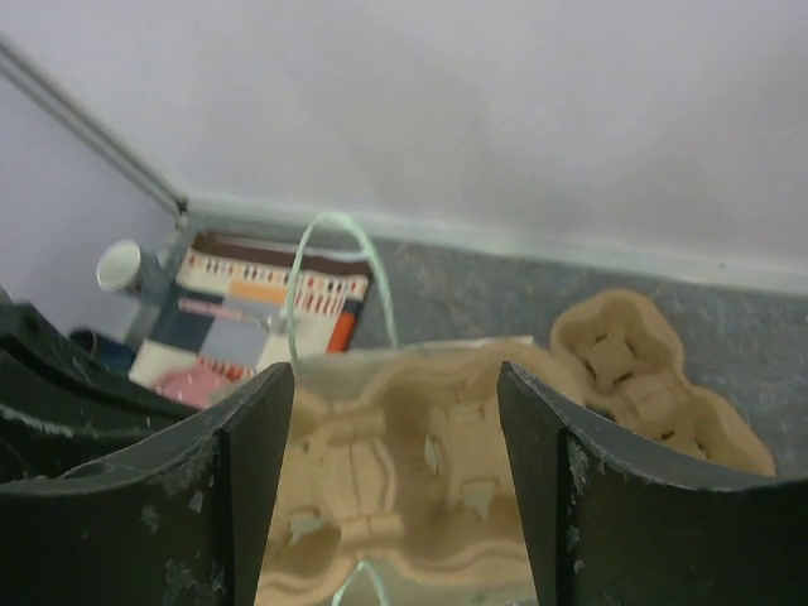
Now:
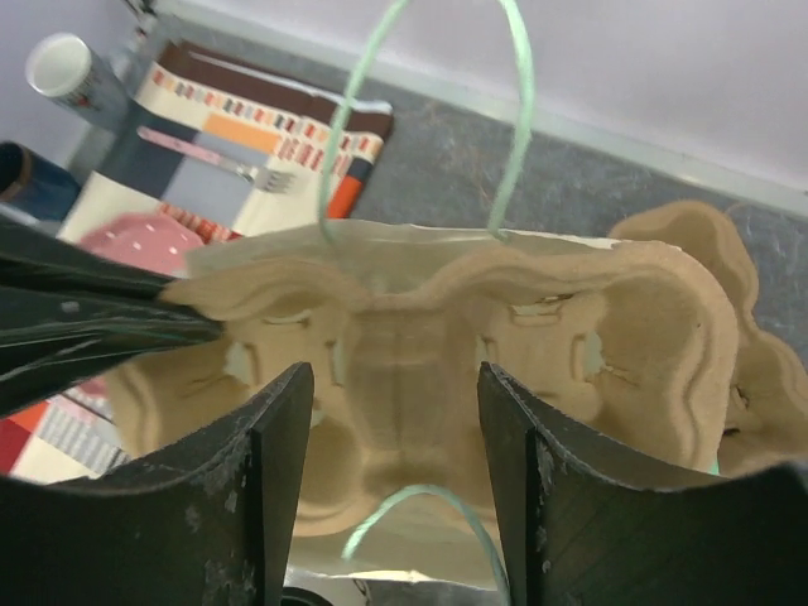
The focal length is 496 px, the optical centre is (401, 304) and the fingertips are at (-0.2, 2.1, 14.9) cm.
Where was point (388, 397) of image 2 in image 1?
[350, 477]
